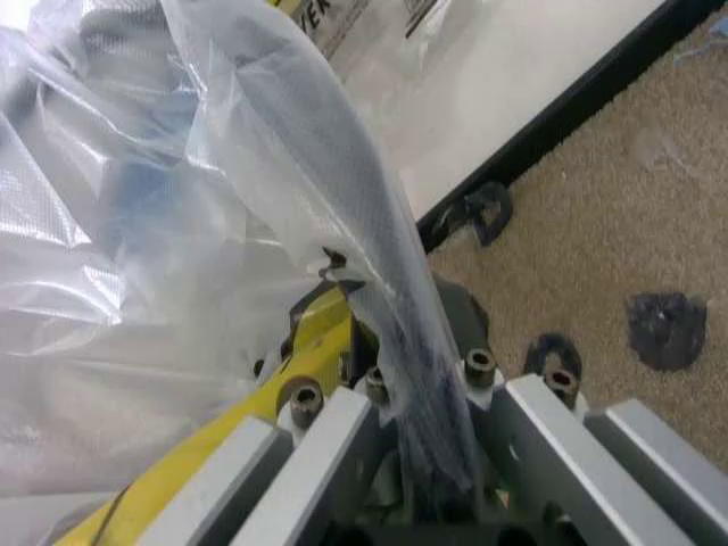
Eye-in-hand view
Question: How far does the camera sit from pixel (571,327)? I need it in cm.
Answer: about 40.5 cm

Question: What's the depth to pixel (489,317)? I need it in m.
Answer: about 0.466 m

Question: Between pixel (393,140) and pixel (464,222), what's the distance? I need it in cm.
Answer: about 14.9 cm

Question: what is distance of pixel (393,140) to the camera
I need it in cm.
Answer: about 44.7 cm

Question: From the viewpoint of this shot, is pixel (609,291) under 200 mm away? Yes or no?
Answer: no

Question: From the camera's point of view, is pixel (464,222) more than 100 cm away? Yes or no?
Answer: no

